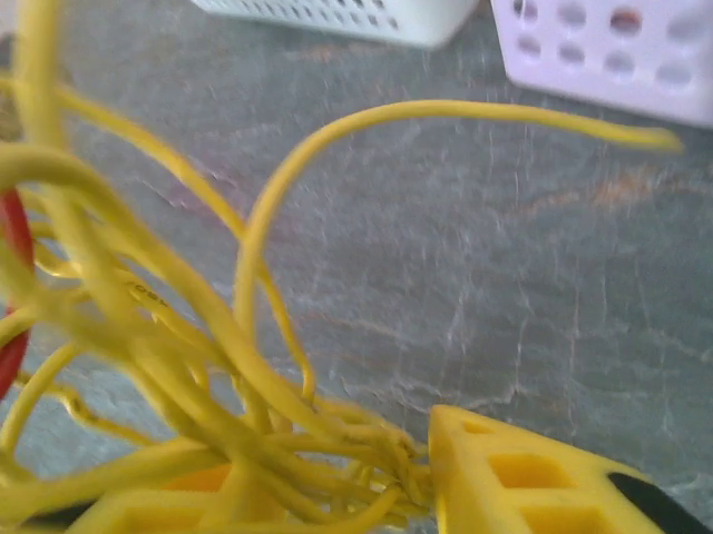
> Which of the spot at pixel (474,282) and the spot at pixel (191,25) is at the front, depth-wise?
The spot at pixel (474,282).
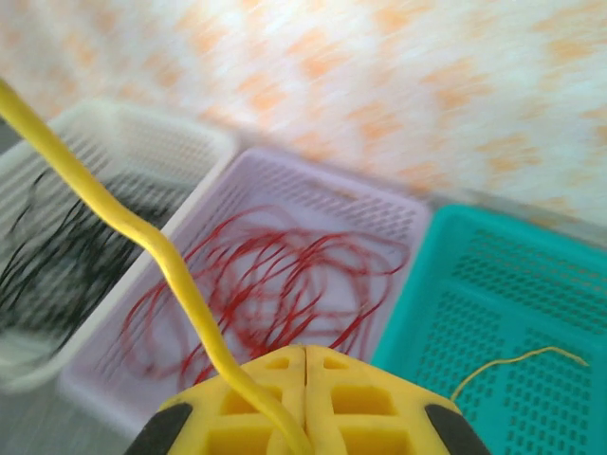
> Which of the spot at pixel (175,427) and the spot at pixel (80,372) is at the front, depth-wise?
The spot at pixel (175,427).
